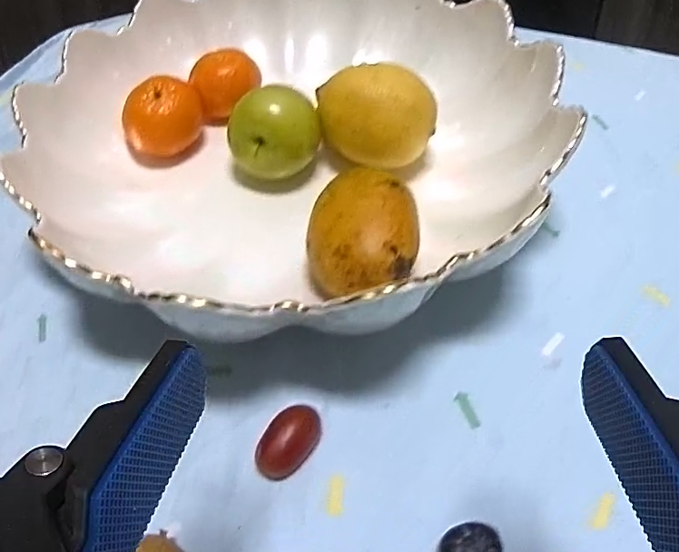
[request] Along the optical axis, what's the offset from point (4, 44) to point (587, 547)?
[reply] -29.9 cm
